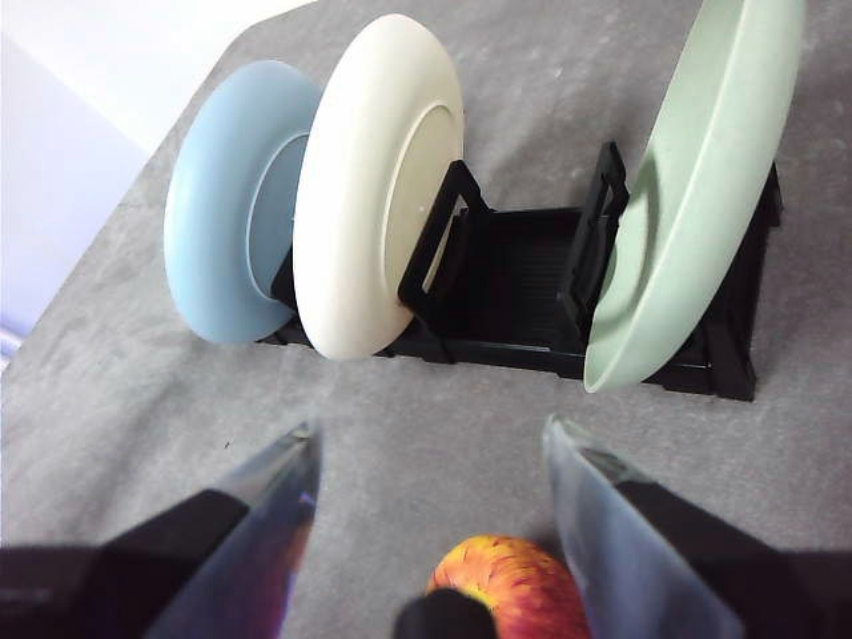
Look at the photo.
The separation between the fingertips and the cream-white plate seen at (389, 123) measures nineteen centimetres.
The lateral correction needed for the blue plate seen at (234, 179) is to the left.
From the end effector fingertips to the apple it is fourteen centimetres.
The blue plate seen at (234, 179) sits thirty-six centimetres from the camera.
